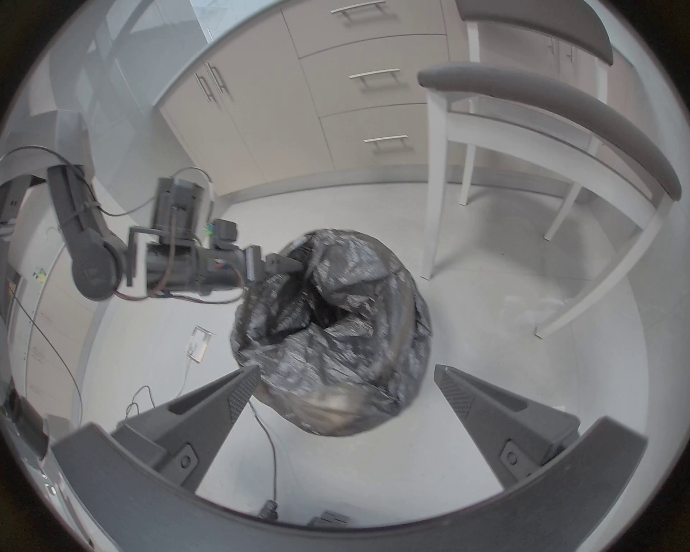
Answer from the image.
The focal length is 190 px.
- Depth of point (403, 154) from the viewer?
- 60.1 centimeters.
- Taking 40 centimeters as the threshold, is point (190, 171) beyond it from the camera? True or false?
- True.
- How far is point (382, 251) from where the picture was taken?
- 23.5 centimeters.
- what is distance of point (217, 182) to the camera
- 87.4 centimeters.
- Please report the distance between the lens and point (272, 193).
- 96.0 centimeters.
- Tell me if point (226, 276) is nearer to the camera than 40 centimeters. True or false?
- True.
